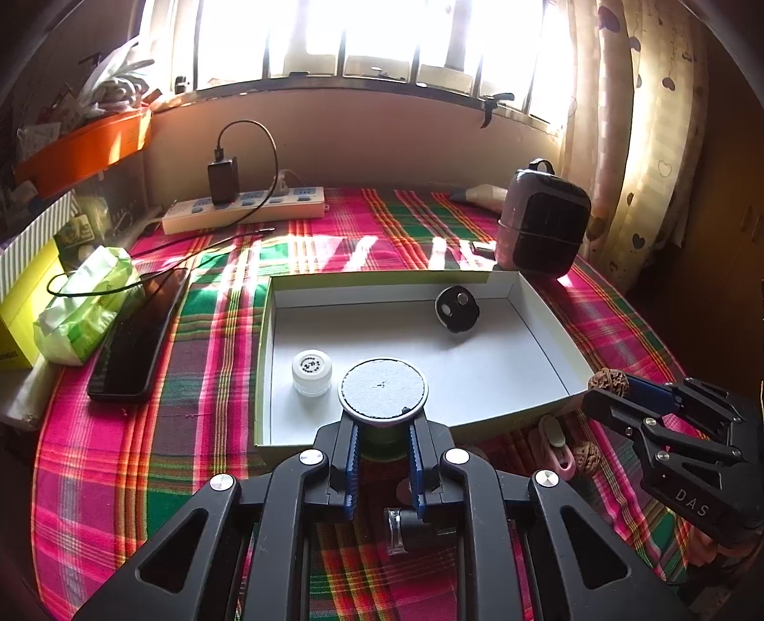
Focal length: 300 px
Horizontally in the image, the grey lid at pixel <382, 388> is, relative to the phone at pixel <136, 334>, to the right.
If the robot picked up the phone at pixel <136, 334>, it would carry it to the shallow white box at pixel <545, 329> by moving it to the right in the frame.
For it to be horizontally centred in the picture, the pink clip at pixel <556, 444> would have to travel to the left.
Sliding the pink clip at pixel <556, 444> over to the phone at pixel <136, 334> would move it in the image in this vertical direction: up.
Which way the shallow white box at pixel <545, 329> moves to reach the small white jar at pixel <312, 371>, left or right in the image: left.
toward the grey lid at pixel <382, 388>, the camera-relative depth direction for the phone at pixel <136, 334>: closer
